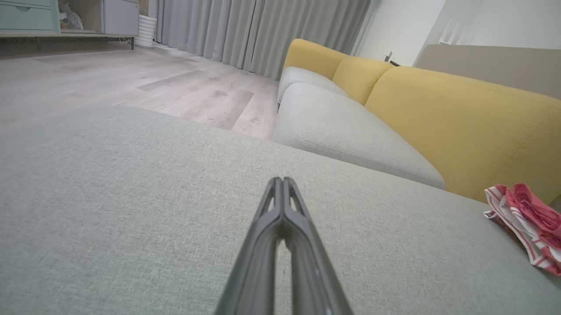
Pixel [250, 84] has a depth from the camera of 8.5ft.
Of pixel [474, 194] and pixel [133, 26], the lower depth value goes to pixel [474, 194].
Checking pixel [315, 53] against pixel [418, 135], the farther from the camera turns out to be pixel [315, 53].
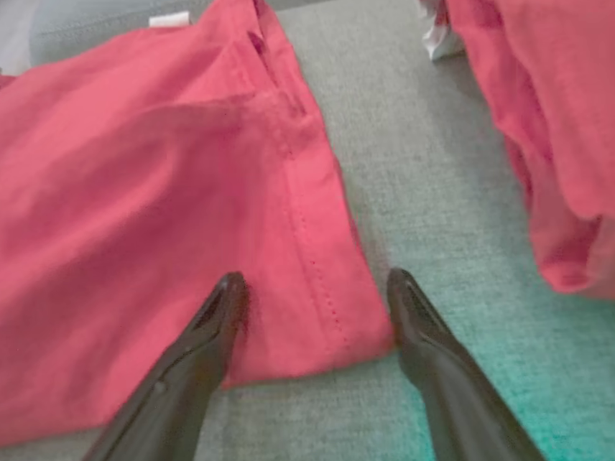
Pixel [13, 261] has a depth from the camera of 0.4ft.
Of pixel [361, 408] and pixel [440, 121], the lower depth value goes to pixel [361, 408].
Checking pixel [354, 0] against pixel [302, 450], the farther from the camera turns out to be pixel [354, 0].
